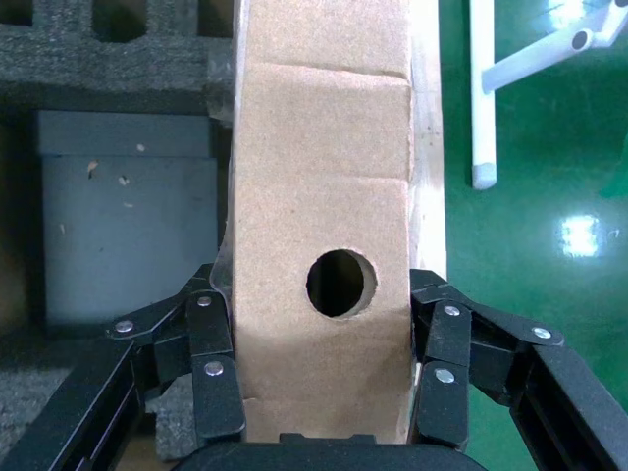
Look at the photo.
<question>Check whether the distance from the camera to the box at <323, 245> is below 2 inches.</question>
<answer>no</answer>
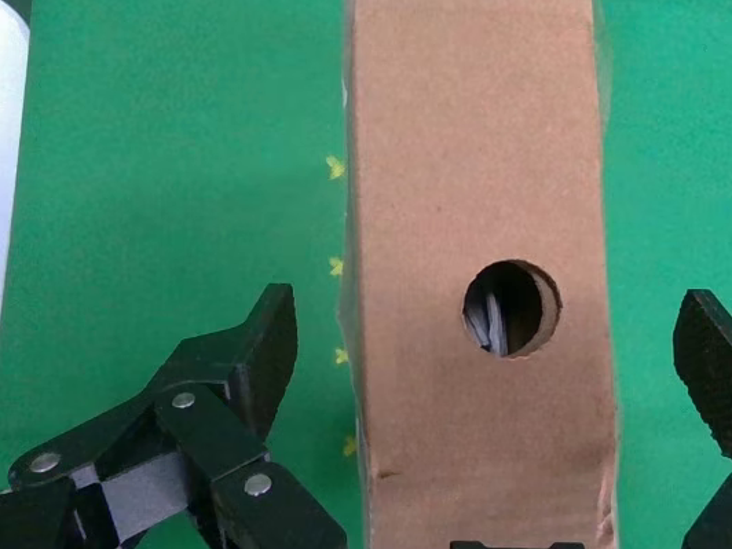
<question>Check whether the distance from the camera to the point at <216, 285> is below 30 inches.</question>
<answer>yes</answer>
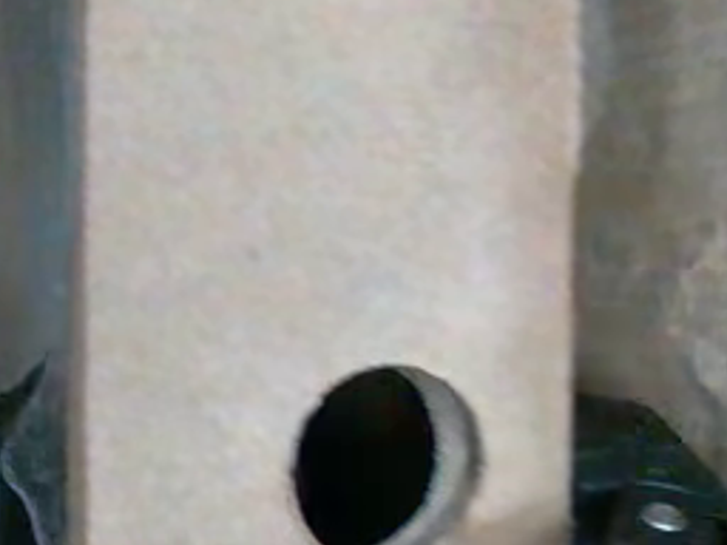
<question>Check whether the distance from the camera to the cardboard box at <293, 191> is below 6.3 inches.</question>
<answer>yes</answer>
